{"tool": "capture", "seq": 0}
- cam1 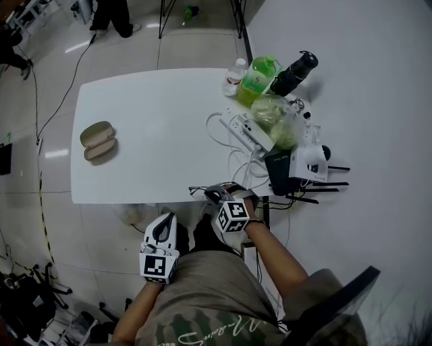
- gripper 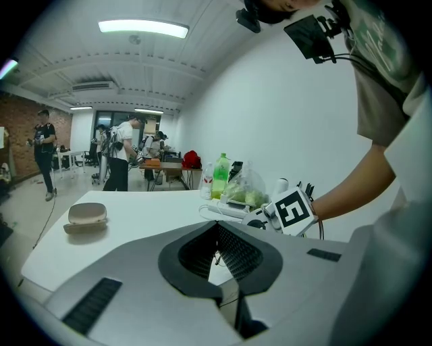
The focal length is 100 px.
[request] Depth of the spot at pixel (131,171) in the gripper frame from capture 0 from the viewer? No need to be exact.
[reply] 313 centimetres
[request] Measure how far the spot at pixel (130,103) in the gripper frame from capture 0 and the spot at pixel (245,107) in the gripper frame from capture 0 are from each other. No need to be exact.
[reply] 492 centimetres
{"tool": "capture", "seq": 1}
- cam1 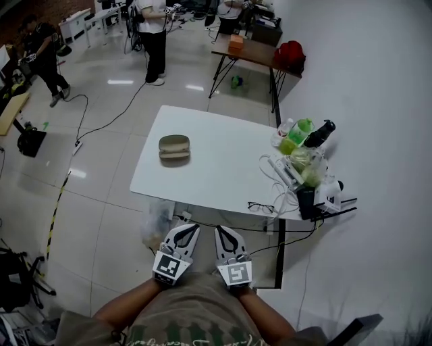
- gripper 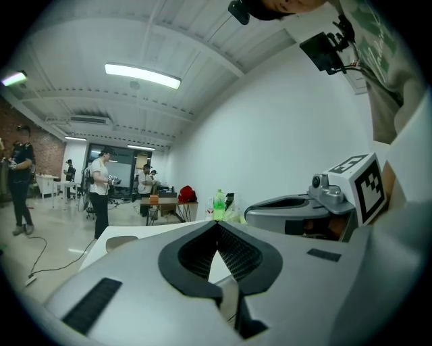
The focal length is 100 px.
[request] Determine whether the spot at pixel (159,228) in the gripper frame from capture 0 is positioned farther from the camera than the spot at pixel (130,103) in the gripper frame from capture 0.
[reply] No
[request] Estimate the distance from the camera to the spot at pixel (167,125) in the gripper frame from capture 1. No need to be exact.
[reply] 297 centimetres
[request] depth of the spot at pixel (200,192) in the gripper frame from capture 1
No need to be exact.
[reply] 179 centimetres
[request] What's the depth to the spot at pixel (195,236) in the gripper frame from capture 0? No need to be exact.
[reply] 7 centimetres
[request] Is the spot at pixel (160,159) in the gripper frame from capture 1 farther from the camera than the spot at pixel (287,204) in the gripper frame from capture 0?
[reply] Yes
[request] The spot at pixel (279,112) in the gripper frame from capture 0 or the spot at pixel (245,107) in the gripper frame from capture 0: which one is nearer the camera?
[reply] The spot at pixel (279,112) in the gripper frame from capture 0
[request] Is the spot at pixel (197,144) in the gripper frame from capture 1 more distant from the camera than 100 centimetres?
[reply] Yes
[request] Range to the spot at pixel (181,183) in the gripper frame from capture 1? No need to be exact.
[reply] 260 centimetres
